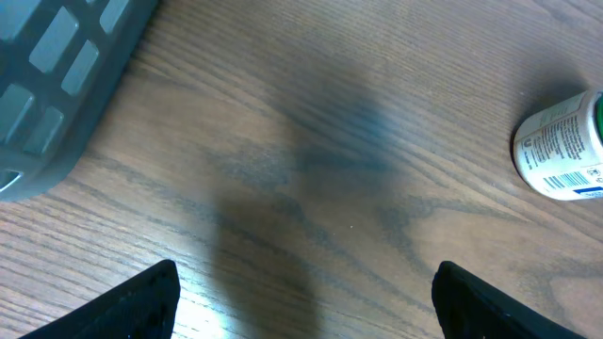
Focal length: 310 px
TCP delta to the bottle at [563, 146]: right: 6.3 inches, up: 0.1 inches and forward: 4.1 inches
